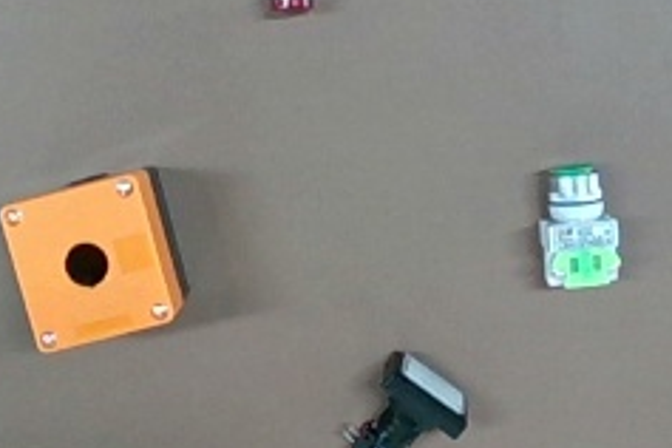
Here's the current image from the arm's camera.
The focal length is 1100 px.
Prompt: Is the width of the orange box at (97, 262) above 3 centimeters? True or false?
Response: True

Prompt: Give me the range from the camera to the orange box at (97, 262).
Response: About 547 millimeters

